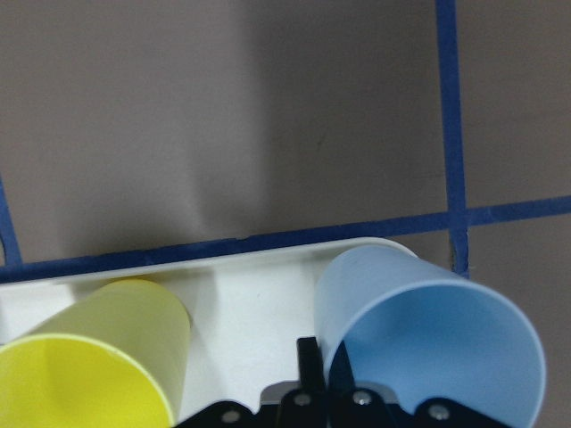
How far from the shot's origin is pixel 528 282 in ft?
0.775

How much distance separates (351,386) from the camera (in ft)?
0.398

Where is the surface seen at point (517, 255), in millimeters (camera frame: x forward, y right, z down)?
(233, 129, 22)

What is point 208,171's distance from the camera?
215mm

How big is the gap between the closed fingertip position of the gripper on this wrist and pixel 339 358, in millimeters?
23

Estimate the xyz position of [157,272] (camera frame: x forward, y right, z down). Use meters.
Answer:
(0.220, -0.069, 0.030)

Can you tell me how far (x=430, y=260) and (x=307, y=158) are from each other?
0.090 m

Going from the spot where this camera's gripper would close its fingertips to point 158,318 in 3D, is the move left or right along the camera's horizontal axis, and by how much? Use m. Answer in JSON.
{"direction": "left", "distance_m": 0.069}

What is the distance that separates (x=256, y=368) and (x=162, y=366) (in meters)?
0.092

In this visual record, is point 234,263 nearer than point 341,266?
No

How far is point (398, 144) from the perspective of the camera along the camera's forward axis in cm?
21.7

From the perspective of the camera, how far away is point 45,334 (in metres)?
0.139

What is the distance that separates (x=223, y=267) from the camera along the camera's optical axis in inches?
8.77

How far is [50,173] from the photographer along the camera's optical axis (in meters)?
0.212

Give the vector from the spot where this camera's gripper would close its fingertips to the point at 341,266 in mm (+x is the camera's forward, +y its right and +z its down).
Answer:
(30, 12, -34)

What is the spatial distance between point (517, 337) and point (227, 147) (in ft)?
0.498

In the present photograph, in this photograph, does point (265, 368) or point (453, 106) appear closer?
point (453, 106)

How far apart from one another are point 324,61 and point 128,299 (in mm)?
146

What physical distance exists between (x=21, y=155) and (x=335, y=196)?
0.162 metres

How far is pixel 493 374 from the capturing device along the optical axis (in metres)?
0.152

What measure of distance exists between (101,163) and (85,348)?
9.5 cm

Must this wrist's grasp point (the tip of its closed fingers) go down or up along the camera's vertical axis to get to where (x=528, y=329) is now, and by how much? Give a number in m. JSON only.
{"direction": "up", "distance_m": 0.020}

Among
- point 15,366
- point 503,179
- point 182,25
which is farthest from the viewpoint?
point 503,179

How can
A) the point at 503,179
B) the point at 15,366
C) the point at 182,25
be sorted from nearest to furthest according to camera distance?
1. the point at 15,366
2. the point at 182,25
3. the point at 503,179

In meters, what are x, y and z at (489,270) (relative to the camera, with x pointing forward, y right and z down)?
(0.234, 0.114, 0.031)

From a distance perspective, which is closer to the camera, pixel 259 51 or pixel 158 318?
pixel 158 318

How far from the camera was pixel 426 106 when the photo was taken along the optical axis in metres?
0.213
